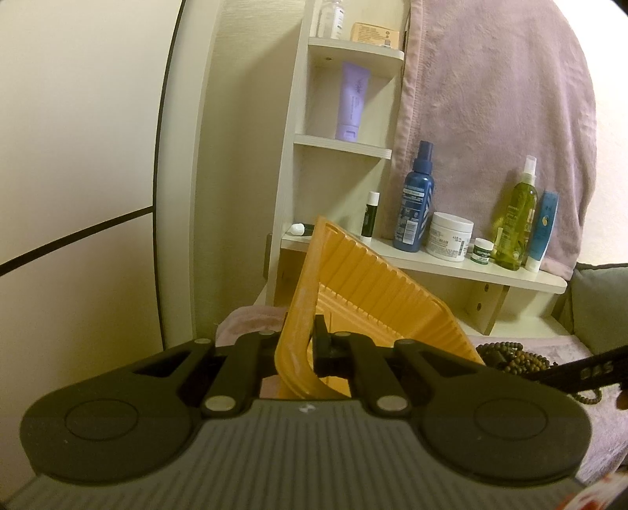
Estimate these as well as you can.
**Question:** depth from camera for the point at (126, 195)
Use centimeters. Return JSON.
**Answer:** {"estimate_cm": 33.9}

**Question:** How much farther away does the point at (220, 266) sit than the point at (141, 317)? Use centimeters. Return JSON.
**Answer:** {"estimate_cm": 8.3}

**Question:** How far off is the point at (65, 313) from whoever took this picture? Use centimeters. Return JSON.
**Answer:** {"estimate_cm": 24.6}

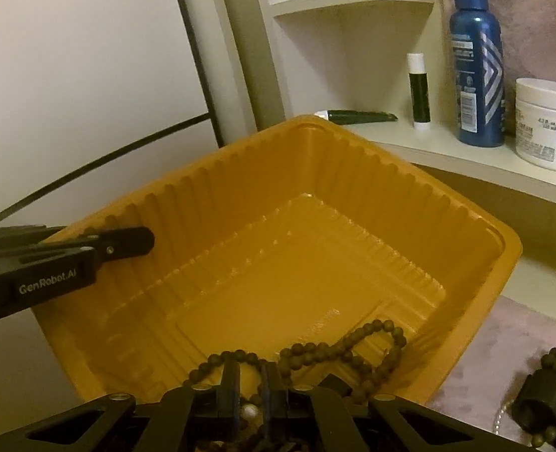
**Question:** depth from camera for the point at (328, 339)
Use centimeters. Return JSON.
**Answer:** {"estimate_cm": 23.0}

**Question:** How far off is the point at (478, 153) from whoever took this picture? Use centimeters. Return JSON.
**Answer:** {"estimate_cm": 25.2}

